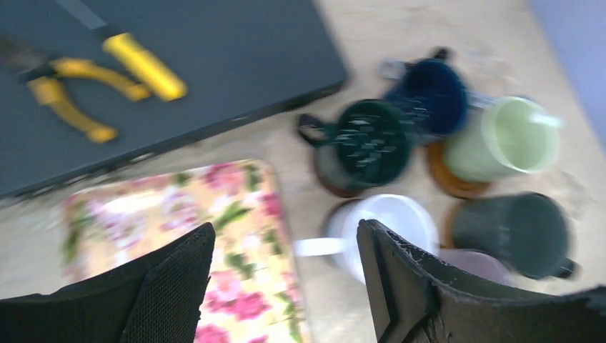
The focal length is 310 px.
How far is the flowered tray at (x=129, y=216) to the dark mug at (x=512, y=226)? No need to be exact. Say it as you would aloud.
Forty centimetres
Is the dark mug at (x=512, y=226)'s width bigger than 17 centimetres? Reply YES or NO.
NO
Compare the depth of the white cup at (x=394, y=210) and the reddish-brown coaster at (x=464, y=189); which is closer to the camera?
The white cup
